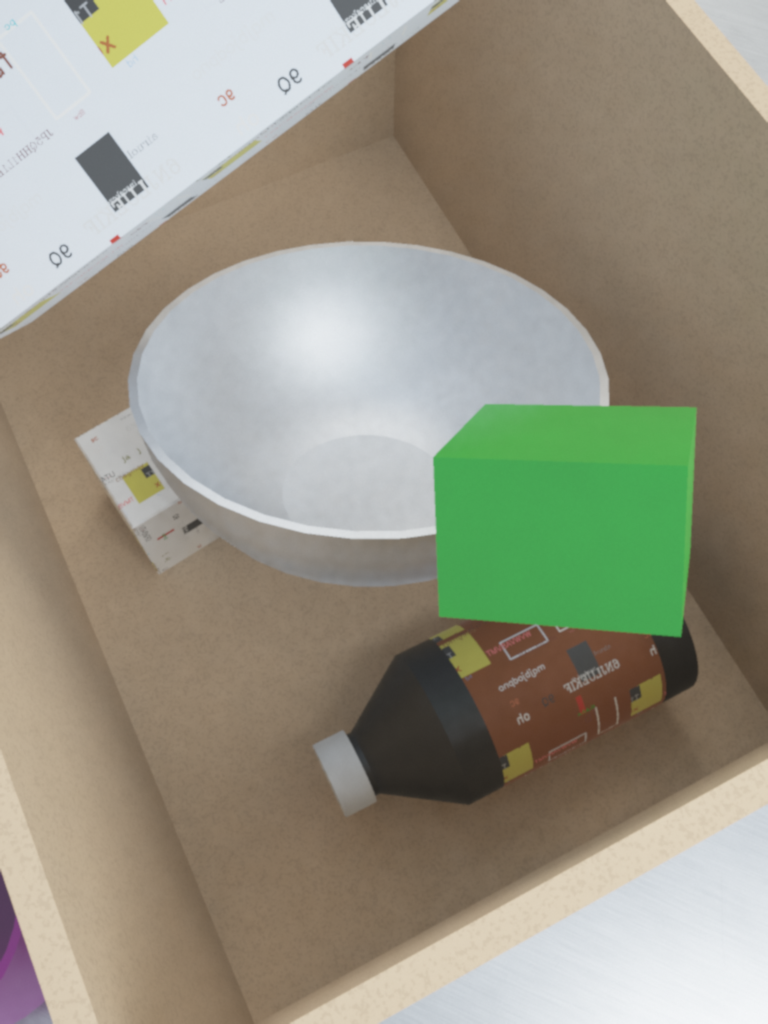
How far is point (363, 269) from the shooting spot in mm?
418

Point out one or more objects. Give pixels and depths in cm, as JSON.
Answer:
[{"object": "block", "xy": [567, 516], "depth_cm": 23.8}]

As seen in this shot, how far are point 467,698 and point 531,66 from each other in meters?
0.240

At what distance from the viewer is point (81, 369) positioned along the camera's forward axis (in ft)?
1.640

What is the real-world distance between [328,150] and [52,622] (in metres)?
0.313

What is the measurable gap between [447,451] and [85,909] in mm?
132

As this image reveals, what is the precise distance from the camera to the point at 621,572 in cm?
23.8

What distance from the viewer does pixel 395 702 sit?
38.3 centimetres

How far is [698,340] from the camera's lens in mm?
363

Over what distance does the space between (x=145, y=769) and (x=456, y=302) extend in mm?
227

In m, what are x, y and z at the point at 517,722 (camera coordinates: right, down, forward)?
(0.049, 0.077, 0.375)

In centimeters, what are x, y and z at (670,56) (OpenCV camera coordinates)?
(8.7, -13.8, 31.0)

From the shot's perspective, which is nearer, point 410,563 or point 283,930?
point 410,563

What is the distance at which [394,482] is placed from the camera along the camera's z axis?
0.403m

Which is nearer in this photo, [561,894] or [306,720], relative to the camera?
[561,894]

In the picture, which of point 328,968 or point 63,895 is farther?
point 328,968

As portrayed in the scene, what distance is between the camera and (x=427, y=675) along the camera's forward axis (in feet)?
1.248

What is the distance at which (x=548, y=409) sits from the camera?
0.931ft
